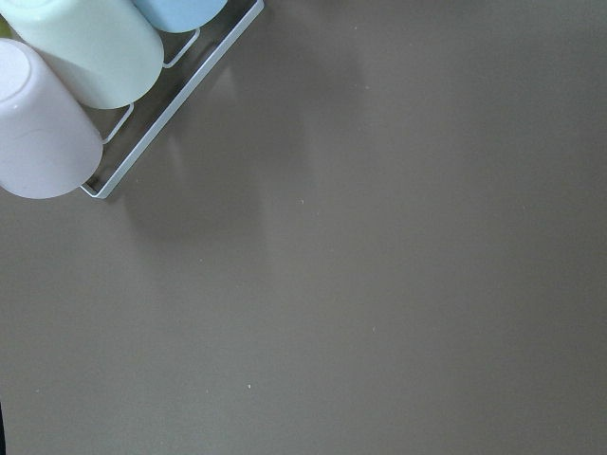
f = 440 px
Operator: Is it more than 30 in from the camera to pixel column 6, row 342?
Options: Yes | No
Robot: No
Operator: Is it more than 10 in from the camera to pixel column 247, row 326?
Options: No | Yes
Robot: Yes
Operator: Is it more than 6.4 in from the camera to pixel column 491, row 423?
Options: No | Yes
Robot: Yes
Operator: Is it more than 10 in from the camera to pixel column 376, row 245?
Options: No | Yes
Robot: Yes
